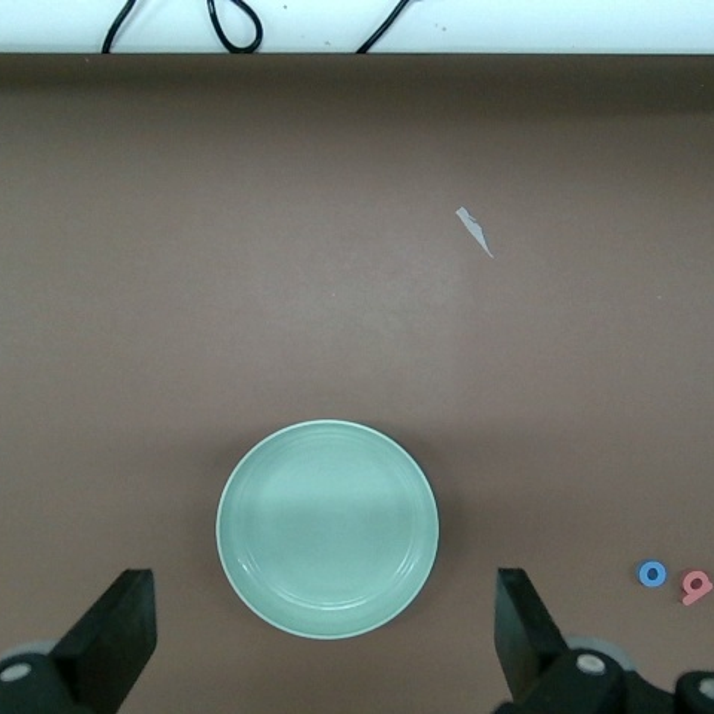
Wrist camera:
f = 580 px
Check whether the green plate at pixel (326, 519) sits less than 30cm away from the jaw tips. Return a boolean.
false
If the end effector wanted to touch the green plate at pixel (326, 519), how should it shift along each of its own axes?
left: 2.4cm / down: 11.6cm / forward: 36.5cm
